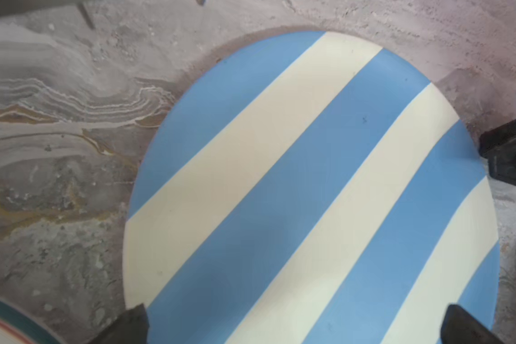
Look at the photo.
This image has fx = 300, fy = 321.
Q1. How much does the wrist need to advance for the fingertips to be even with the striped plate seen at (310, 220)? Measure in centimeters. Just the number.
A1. 6.2

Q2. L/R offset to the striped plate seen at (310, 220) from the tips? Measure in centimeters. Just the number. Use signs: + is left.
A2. -1.0

